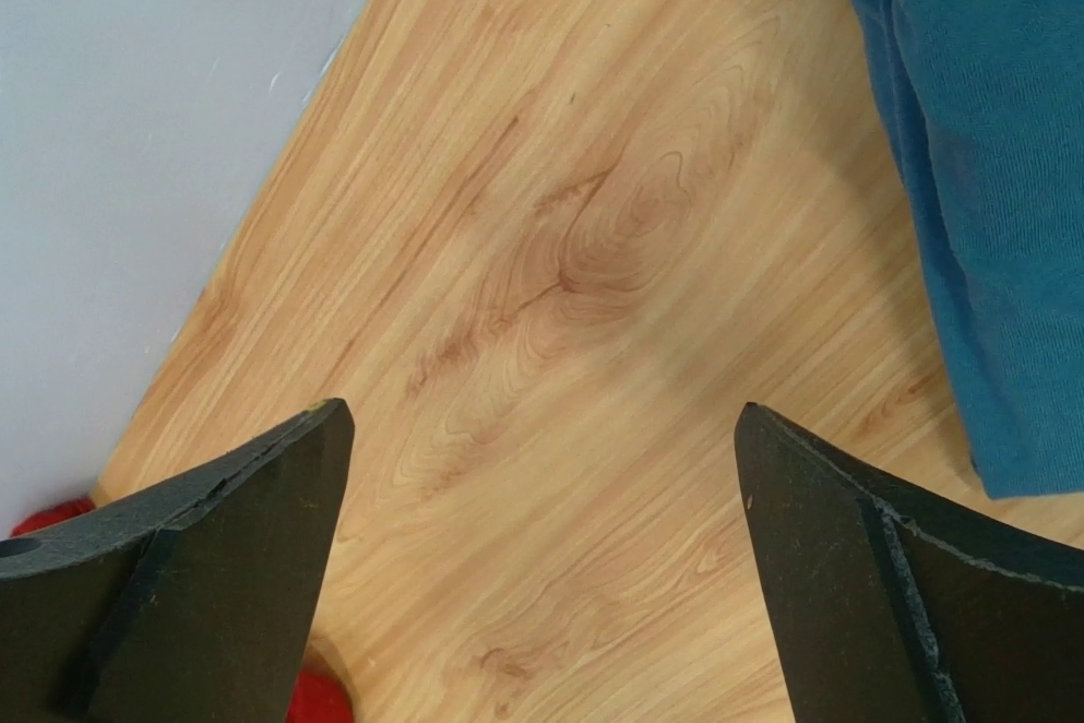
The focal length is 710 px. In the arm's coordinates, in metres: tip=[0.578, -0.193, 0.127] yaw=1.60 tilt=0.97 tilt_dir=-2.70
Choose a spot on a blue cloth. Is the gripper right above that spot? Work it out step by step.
Blue cloth: at (1053, 42)
Where the gripper would land: (707, 388)
Error right in the image ≈ 0.094 m
Error up in the image ≈ 0.089 m
Image right, in the arm's axes = (cos(yaw), sin(yaw)) = (cos(1.60), sin(1.60)) = (-0.029, 1.000)
Image up, in the arm's axes = (-sin(yaw), cos(yaw)) = (-1.000, -0.029)
Move = error right × image right + error up × image up = 0.094 × (-0.029, 1.000) + 0.089 × (-1.000, -0.029) = (-0.092, 0.091) m
Target = tip + move = (0.578, -0.193) + (-0.092, 0.091) = (0.486, -0.102) m
Length of the move = √((-0.092)² + 0.091²) = 0.129 m
Lined up (within 0.02 m)? 0.129 ≥ 0.02, so no
